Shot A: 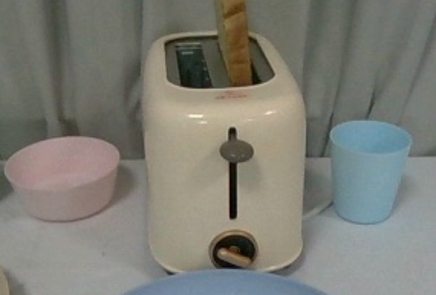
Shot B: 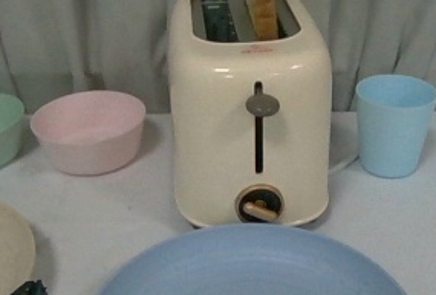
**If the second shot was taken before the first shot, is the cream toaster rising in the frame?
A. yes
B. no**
B

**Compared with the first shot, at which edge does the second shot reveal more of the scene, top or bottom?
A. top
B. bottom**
B

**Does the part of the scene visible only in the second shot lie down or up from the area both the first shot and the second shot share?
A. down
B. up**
A

